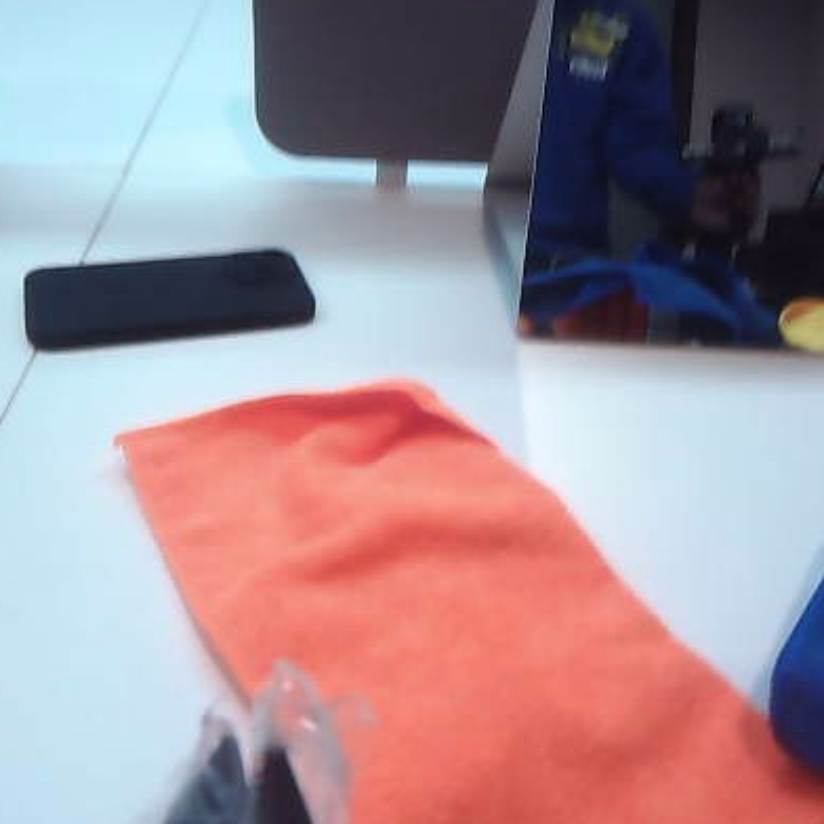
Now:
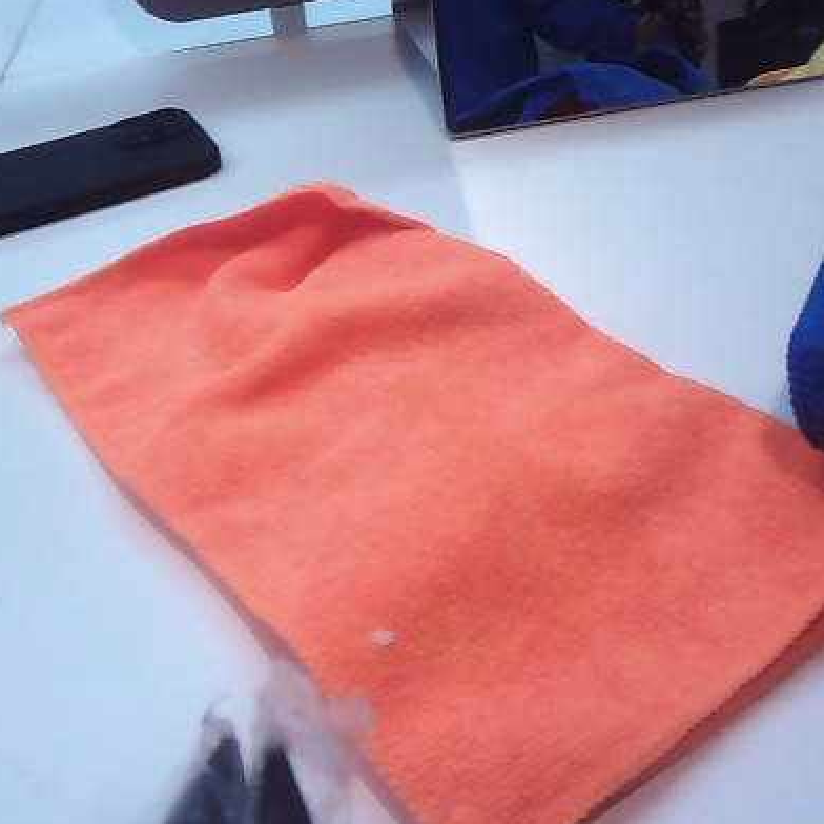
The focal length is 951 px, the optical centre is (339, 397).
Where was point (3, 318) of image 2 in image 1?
[115, 441]
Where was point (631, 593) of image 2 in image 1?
out of view
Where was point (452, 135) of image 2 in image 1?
[521, 335]
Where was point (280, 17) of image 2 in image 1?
[385, 170]
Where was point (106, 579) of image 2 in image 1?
[179, 718]
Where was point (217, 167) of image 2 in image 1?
[310, 317]
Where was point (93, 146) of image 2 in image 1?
[206, 271]
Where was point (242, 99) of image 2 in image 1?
[339, 247]
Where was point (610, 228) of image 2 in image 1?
[645, 468]
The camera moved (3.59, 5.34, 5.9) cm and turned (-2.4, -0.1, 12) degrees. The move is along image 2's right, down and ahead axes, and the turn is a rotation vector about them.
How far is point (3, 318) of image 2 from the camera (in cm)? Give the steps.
Same point in image 1: (115, 441)
Lens distortion: small
Without the rotation = (115, 441) rotated by (2.4, 0.1, -12) degrees = (127, 447)
Shift in y = 447 − 318 = 129 px
Pixels from centre = 447 − 397 = 50 px
Depth = (focal length × move down − pixels from centre × move ahead) / shift = (951 × 5.34 − 50 × 5.9) / 129 = (5078.34 − 295) / 129 = 4783.34 / 129 = 37.1 cm
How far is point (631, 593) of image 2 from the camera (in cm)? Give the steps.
Same point in image 1: out of view, so can't triangulate
Estimated depth ≈ 23.5 cm
